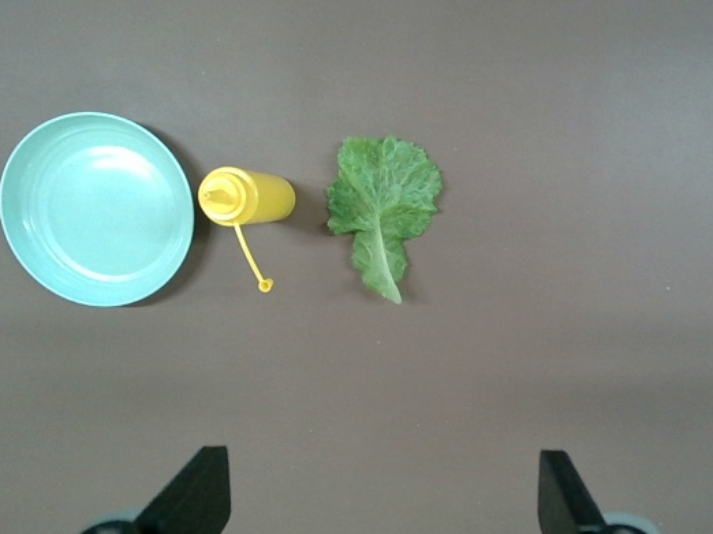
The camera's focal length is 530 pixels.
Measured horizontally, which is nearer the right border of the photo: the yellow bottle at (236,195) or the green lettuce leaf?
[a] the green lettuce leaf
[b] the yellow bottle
a
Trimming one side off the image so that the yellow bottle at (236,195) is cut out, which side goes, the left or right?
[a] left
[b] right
a
